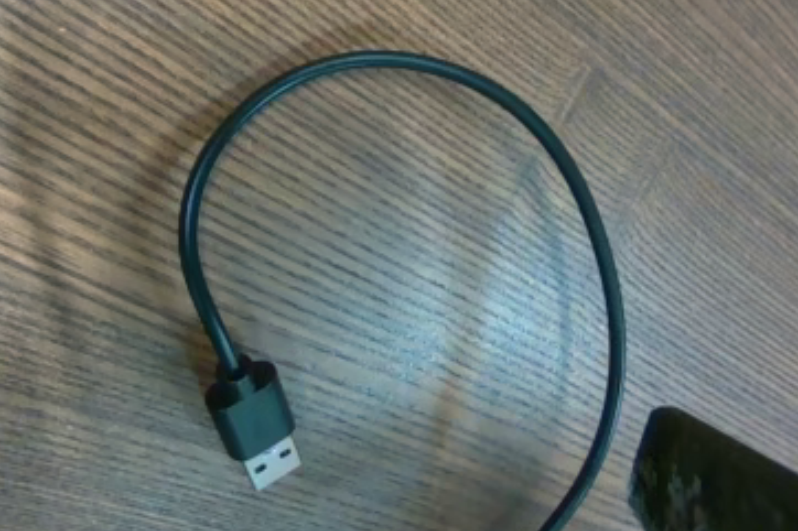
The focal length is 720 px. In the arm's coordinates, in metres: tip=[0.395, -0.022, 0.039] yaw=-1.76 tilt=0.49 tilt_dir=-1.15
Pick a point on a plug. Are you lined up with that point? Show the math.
Plug: at (247, 402)
Going straight down, the gripper lands at: (202, 316)
Gap right in the image: about 0.008 m
Gap up in the image: about -0.018 m
Image right, in the arm's axes = (cos(yaw), sin(yaw)) = (cos(-1.76), sin(-1.76)) = (-0.188, -0.982)
Image up, in the arm's axes = (-sin(yaw), cos(yaw)) = (0.982, -0.188)
Move = gap right * image right + gap up * image up = 0.008 * (-0.188, -0.982) + (-0.018) * (0.982, -0.188) = (-0.019, -0.004) m
Target = tip + move = (0.395, -0.022) + (-0.019, -0.004) = (0.376, -0.026) m
Distance to move = sqrt((-0.019)^2 + (-0.004)^2) = 0.019 m
Lined up (within 0.02 m)? 0.019 < 0.02, so yes
